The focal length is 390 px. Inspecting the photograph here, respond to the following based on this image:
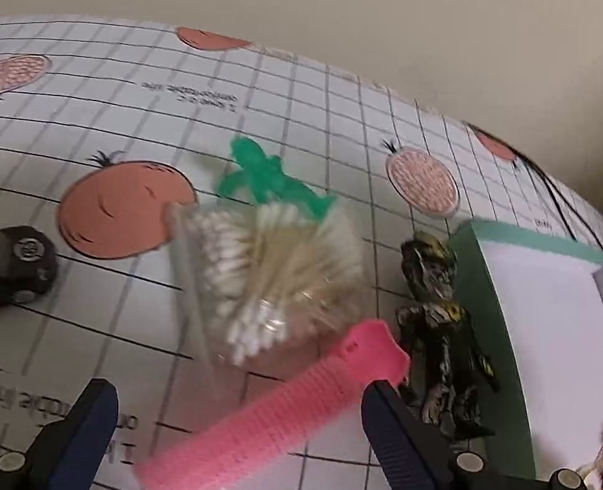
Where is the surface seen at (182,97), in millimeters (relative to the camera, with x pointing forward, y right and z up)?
(237, -76, 102)

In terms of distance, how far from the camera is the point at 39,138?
0.181 m

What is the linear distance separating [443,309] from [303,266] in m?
0.068

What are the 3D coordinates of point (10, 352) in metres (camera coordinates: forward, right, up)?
(0.115, -0.114, -0.041)

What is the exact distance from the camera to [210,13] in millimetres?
321

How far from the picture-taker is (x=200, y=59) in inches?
10.71

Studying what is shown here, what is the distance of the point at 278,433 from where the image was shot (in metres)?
0.113

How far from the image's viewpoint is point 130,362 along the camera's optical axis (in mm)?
132

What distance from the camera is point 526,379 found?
19.2cm

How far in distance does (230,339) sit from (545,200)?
358mm

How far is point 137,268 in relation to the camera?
0.157 m

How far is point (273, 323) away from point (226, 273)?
26mm

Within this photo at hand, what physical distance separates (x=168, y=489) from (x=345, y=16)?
0.388m

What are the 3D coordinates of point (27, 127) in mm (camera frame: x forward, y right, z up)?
(183, -163, 78)

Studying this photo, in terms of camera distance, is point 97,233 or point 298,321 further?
point 97,233

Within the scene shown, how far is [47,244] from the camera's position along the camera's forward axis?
0.134 m

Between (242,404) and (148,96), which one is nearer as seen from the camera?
(242,404)

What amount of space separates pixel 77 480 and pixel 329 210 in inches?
5.51

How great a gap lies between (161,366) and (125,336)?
19mm

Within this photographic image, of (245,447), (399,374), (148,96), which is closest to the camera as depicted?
(245,447)

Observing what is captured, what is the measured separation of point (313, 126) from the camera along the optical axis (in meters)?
0.259

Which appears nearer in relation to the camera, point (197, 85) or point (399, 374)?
point (399, 374)

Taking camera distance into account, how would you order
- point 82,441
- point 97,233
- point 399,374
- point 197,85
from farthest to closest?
point 197,85
point 97,233
point 399,374
point 82,441
